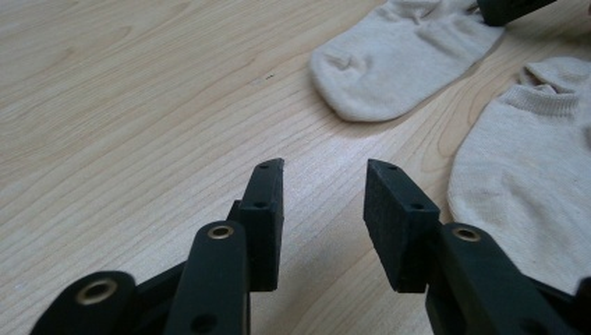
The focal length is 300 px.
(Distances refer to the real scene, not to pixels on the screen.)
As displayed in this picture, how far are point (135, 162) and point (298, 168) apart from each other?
0.087m

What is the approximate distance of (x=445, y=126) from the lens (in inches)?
6.73

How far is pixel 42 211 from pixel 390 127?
184 mm

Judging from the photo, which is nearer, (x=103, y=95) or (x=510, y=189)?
(x=510, y=189)

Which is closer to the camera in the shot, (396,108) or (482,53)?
(396,108)

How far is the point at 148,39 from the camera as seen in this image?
0.219 metres

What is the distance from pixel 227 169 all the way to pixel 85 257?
0.074 meters

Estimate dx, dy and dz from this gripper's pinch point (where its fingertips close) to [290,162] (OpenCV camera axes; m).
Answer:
(-0.012, -0.010, 0.046)

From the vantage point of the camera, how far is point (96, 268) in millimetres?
131

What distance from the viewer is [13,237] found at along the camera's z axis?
0.139 m

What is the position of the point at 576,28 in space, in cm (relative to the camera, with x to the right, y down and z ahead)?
(20.3, -10.0, 21.8)

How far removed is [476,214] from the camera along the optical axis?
142mm

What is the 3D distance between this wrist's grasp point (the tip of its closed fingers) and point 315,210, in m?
0.034

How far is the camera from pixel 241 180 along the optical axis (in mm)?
154

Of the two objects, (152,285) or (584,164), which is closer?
(152,285)

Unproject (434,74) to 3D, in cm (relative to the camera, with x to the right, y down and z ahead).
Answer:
(8.9, -6.0, 19.4)

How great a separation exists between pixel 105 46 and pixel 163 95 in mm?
74

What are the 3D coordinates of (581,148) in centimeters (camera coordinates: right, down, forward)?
(14.7, -1.0, 15.4)

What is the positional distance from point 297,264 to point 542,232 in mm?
111

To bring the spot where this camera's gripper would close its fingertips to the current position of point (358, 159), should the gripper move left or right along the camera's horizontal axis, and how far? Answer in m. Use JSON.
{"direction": "right", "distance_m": 0.024}

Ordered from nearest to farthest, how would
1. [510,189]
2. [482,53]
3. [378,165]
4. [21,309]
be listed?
1. [378,165]
2. [21,309]
3. [510,189]
4. [482,53]

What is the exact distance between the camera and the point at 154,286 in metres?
0.063

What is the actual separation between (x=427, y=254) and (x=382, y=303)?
58mm

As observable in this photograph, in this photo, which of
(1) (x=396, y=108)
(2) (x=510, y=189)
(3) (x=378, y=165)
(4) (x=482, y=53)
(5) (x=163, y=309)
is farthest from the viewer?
(4) (x=482, y=53)

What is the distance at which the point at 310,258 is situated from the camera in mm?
132

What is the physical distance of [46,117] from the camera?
0.179 m

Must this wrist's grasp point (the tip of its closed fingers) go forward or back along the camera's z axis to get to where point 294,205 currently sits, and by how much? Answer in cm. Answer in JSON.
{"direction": "forward", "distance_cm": 3.3}
